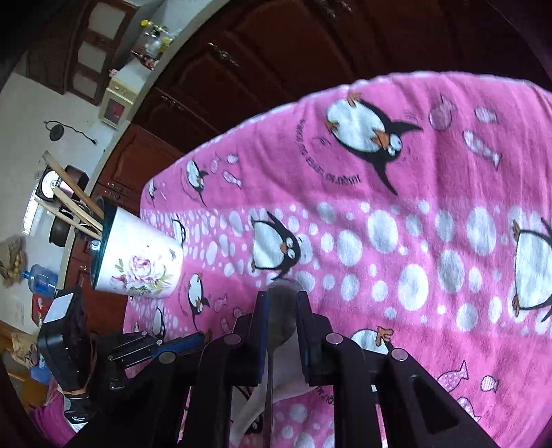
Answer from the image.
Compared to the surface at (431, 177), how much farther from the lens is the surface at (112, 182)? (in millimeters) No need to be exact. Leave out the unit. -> 799
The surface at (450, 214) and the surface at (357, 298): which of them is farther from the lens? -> surface at (357, 298)
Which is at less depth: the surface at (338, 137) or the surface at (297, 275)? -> surface at (338, 137)
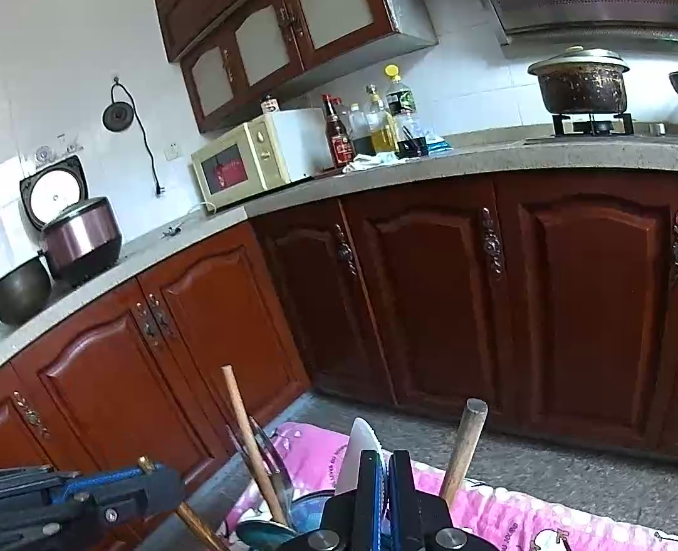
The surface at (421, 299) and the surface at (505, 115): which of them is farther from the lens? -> surface at (505, 115)
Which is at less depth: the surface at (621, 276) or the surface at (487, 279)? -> surface at (621, 276)
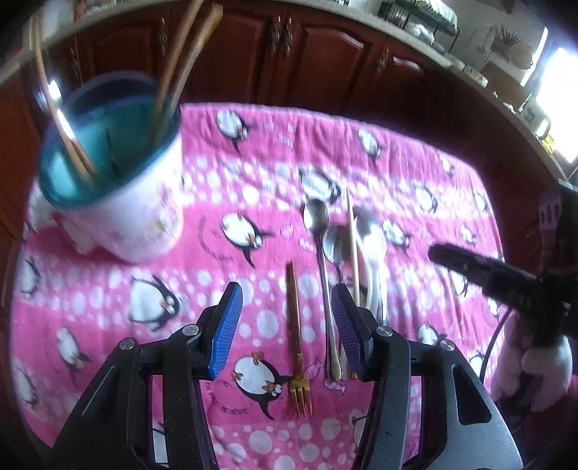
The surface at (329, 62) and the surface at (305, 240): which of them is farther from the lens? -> surface at (329, 62)
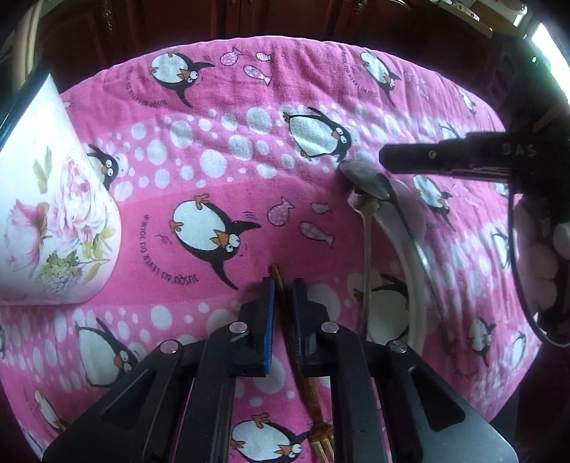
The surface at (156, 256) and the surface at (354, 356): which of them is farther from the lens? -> surface at (156, 256)
